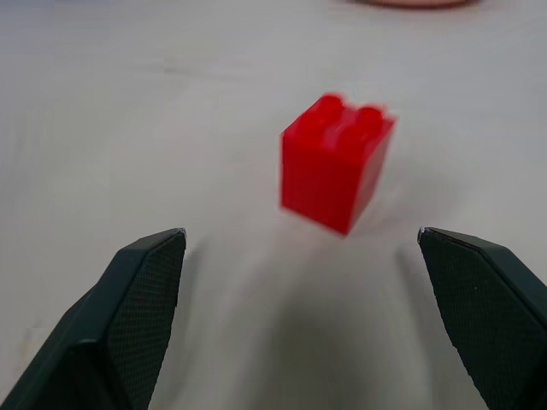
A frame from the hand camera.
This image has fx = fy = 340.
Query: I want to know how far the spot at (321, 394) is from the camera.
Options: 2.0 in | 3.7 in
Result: 3.7 in
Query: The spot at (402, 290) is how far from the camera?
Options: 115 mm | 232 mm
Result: 115 mm
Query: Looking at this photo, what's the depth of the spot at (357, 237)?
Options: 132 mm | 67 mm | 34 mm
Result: 132 mm
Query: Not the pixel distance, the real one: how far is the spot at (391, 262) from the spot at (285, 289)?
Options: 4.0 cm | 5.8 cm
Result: 4.0 cm
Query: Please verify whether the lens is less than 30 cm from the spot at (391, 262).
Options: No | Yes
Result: Yes
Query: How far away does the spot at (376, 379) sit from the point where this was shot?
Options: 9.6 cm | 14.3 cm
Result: 9.6 cm
